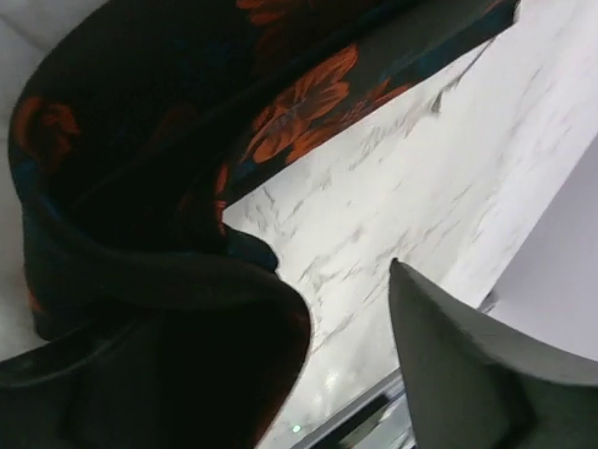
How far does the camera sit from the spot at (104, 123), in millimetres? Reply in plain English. The camera sees the spot at (104, 123) at a depth of 94 mm.
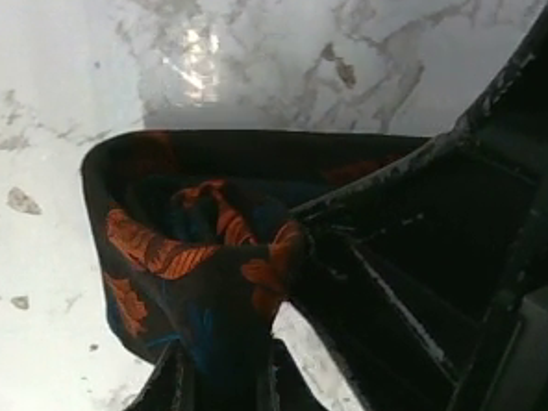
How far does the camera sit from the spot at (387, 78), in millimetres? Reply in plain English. The camera sees the spot at (387, 78) at a depth of 195 mm.
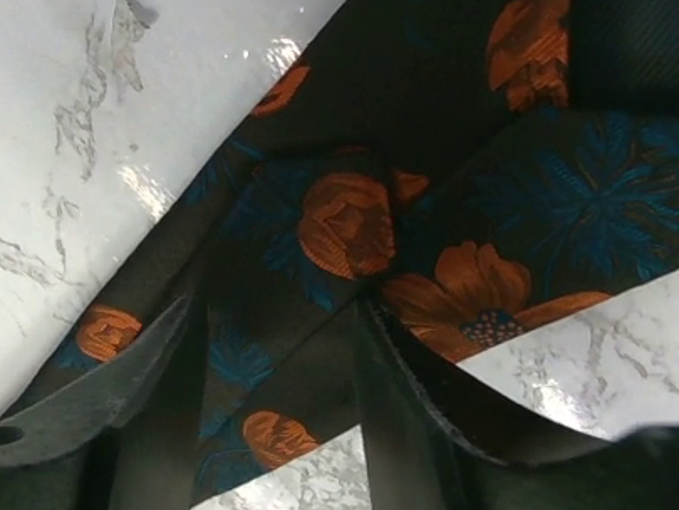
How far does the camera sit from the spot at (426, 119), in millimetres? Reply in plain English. The camera sees the spot at (426, 119) at a depth of 124 mm.
